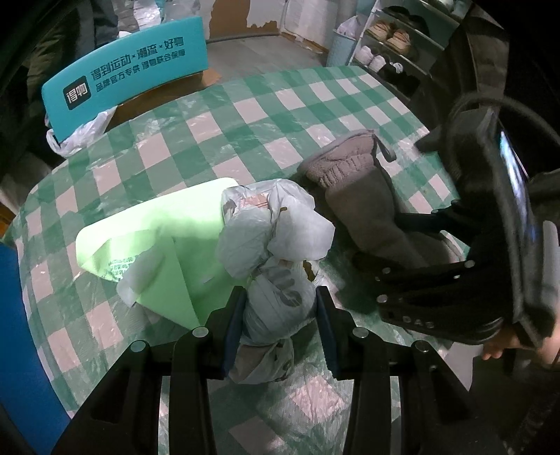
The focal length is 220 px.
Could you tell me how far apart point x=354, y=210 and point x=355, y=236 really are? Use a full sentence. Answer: Point x=355, y=236 lies at a distance from point x=354, y=210 of about 0.8 inches.
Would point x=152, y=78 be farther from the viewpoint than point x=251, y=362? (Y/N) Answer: Y
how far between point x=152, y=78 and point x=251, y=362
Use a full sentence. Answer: A straight line from point x=152, y=78 to point x=251, y=362 would be 18.3 inches long.
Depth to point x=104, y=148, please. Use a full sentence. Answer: Looking through the camera, point x=104, y=148 is about 6.3 inches away.
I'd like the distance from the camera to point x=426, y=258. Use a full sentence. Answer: By my estimate, point x=426, y=258 is 6.5 inches from the camera.
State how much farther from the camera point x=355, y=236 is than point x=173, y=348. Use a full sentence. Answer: The range offset of point x=355, y=236 beyond point x=173, y=348 is 3.9 inches.
